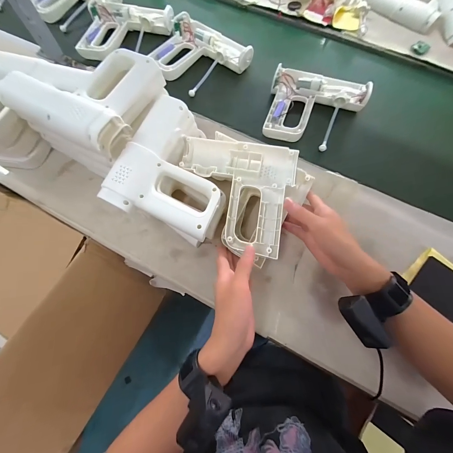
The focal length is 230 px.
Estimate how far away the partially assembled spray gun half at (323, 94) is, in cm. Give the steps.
Edge pixels: (272, 81), (368, 101)
True size: about 21.7 cm
Size in the image = sqrt((368 - 272)^2 + (101 - 81)^2) = 98 px
Depth = focal length * true size / size in the image = 230 * 21.7 / 98 = 50.9 cm
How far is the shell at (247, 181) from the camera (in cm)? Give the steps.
Edge pixels: (239, 141), (239, 255)
True size: about 19.0 cm
Size in the image = 255 - 141 = 114 px
Depth = focal length * true size / size in the image = 230 * 19.0 / 114 = 38.3 cm
